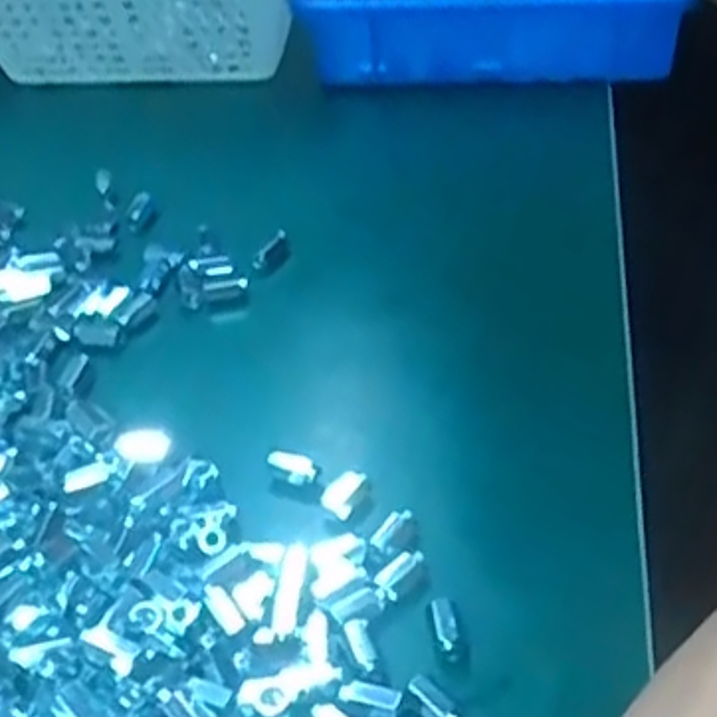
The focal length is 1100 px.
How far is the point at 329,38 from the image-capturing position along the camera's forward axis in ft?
2.203

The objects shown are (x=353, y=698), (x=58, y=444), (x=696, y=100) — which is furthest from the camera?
(x=696, y=100)

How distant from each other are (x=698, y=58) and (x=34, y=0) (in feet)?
1.302

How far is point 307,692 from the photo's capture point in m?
0.374

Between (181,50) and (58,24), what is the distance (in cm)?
7.4

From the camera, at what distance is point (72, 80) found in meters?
0.708

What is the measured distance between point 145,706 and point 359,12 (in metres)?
0.431

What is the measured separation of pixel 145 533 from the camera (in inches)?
16.57

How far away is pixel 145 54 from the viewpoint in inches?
27.45

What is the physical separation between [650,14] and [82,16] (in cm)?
34.1

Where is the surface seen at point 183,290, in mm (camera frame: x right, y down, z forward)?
(-85, -34, 548)

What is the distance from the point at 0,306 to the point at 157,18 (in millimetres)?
235

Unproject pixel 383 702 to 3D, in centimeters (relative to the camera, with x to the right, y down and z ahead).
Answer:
(0.9, 11.6, 37.6)

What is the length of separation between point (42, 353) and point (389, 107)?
28.0 cm

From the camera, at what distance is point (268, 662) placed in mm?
385

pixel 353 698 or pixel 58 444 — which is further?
pixel 58 444

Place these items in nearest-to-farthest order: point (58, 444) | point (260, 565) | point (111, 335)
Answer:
point (260, 565), point (58, 444), point (111, 335)

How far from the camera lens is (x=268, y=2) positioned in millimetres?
665

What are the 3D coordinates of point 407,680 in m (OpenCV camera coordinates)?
(0.017, 0.111, 0.384)

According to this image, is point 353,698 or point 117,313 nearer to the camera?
point 353,698

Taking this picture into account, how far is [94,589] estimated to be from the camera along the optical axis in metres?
0.397

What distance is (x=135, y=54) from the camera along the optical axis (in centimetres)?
69.5

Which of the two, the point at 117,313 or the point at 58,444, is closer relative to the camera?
the point at 58,444
